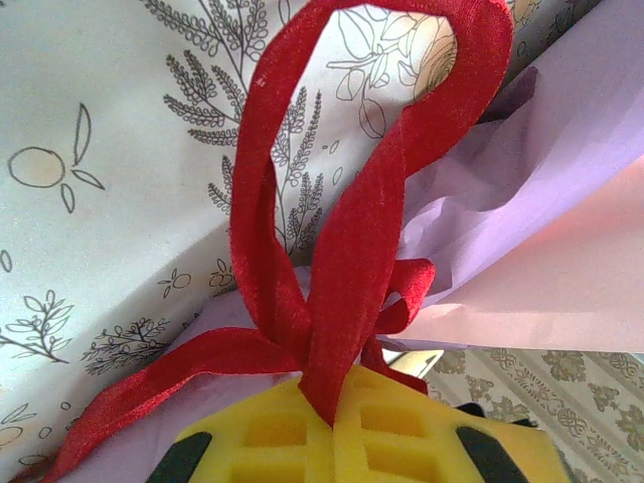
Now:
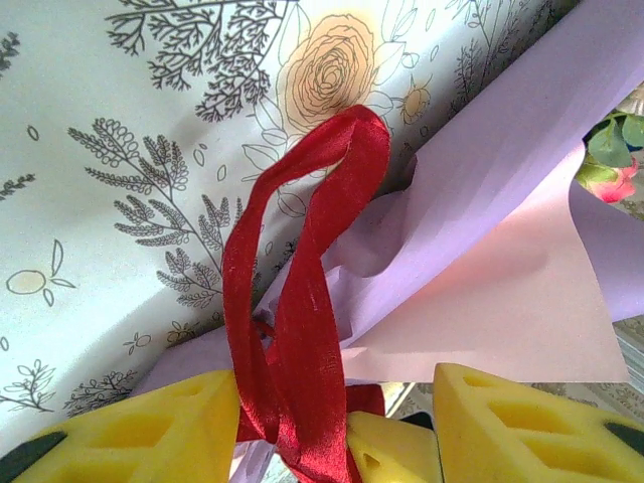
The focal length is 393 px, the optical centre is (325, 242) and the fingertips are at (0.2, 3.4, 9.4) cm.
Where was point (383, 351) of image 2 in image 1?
[482, 309]
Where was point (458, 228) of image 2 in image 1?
[601, 154]
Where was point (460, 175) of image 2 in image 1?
[605, 88]
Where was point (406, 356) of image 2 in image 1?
[510, 317]
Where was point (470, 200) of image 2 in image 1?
[618, 120]
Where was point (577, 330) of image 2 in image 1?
out of view
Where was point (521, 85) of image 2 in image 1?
out of view
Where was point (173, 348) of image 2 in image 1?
[218, 297]
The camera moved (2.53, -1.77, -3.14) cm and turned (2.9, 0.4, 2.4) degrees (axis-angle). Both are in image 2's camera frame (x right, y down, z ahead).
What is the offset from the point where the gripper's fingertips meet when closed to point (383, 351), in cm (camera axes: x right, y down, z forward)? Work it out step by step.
Same point in image 1: (482, 309)
Lens distortion: small
With the camera's turn undone = (482, 309) rotated by (-2.9, -0.4, -2.4) degrees = (483, 323)
Parallax in x = 483 - 383 = 100 px
Pixels from centre = 483 - 325 = 158 px
Depth = (focal length * move right - pixels from centre * move ahead) / parallax = (393 * 2.53 - 158 * (-3.14)) / 100 = (994.29 - (-496.12)) / 100 = 1490.41 / 100 = 14.9 cm
Right of the camera = (x - centre x) * depth / focal length = (383 - 325) * 14.9 / 393 = 2.2 cm
Down from the camera = (y - centre y) * depth / focal length = (351 - 242) * 14.9 / 393 = 4.1 cm
From the fingertips = (right, down, depth) - fingertips = (2.2, 4.1, 14.9) - (0.2, 3.4, 9.4) = (2.0, 0.7, 5.5) cm
Is that point where the fingertips would close? no
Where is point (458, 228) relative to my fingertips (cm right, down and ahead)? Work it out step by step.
Same point in image 1: (601, 154)
Lens distortion: small
With the camera's turn undone = (601, 154) rotated by (-2.9, -0.4, -2.4) degrees = (591, 164)
Parallax in x = 591 - 458 = 133 px
Pixels from centre = 591 - 325 = 266 px
Depth = (focal length * move right - pixels from centre * move ahead) / parallax = (393 * 2.53 - 266 * (-3.14)) / 133 = (994.29 - (-835.24)) / 133 = 1829.53 / 133 = 13.8 cm
Right of the camera = (x - centre x) * depth / focal length = (458 - 325) * 13.8 / 393 = 4.7 cm
Down from the camera = (y - centre y) * depth / focal length = (228 - 242) * 13.8 / 393 = -0.5 cm
From the fingertips = (right, down, depth) - fingertips = (4.7, -0.5, 13.8) - (0.2, 3.4, 9.4) = (4.5, -3.9, 4.4) cm
Is that point where the fingertips would close? no
